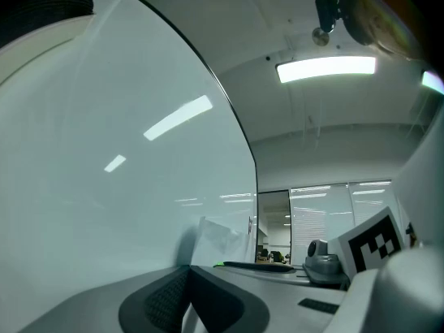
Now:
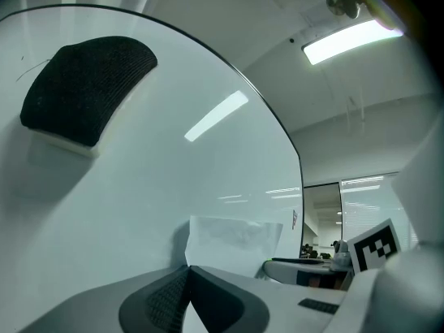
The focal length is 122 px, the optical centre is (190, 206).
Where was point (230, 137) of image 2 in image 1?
[180, 122]
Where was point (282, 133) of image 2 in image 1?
[242, 138]
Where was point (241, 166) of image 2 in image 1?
[192, 162]
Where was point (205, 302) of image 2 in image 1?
on the gripper
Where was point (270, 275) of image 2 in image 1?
hidden
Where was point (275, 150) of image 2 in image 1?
[234, 152]
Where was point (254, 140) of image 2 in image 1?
[212, 135]
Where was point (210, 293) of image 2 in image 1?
on the gripper
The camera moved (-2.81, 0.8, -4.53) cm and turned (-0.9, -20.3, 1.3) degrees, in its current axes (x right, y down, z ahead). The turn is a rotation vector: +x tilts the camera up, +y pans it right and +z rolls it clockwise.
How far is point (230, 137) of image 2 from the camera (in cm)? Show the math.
Same point in image 1: (180, 122)
Lens distortion: too large to triangulate
Estimated depth: about 15.0 cm
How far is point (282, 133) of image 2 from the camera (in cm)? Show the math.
Same point in image 1: (242, 138)
Lens distortion: too large to triangulate
Estimated depth: about 31.3 cm
